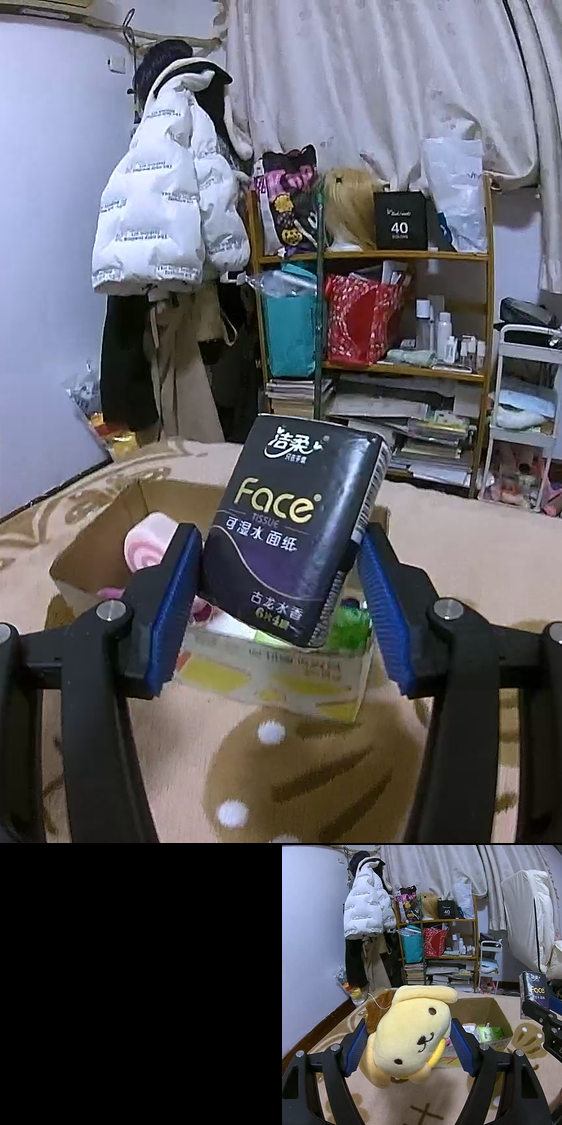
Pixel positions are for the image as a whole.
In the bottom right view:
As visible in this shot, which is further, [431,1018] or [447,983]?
[447,983]

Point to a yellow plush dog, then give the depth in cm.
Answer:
(409, 1037), 8.9 cm

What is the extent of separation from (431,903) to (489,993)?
3.190 feet

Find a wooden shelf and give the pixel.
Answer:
[437,920]

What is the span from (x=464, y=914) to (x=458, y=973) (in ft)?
1.75

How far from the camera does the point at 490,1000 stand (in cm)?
34.3

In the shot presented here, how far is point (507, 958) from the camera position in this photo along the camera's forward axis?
3.969 ft

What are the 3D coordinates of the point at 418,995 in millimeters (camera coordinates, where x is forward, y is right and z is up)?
(106, -3, -8)

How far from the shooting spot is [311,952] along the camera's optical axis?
2.666 ft

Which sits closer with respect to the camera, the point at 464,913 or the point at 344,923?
the point at 344,923

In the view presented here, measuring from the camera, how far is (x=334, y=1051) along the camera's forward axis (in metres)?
0.06

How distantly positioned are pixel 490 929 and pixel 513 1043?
118.7 centimetres

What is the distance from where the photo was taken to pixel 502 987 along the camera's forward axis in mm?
1360

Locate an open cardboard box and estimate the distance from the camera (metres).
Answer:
[501,1015], 0.291 metres

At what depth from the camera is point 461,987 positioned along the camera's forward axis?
123.4 cm

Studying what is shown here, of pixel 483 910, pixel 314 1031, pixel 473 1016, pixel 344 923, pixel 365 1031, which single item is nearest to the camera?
pixel 365 1031

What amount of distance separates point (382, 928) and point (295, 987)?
85.8cm

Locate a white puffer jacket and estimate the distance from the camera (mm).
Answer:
(366, 910), 764 mm

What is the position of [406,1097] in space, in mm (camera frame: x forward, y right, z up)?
(215, -27, -251)

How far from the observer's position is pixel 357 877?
2.367 feet

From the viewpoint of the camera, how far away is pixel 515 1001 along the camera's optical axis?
489 mm

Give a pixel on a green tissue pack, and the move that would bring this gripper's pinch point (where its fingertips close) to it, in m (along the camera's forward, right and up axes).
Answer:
[490,1033], offset (0.130, 0.170, -0.074)
